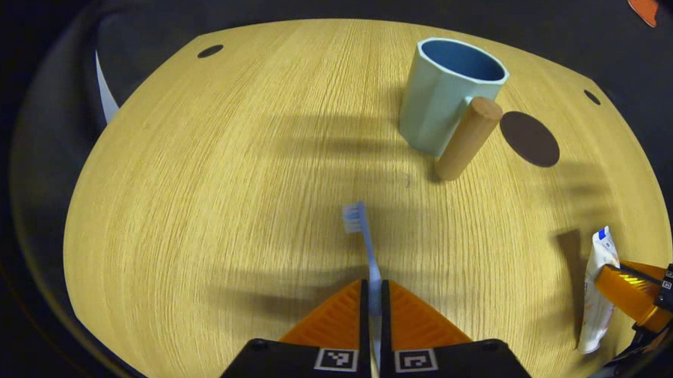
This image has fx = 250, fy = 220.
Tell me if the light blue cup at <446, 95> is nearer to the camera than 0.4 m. Yes
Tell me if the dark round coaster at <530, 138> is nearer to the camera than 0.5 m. Yes
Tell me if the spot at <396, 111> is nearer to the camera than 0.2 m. No
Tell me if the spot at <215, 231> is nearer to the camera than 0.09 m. No
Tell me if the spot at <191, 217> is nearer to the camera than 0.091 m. No
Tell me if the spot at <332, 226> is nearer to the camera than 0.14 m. No
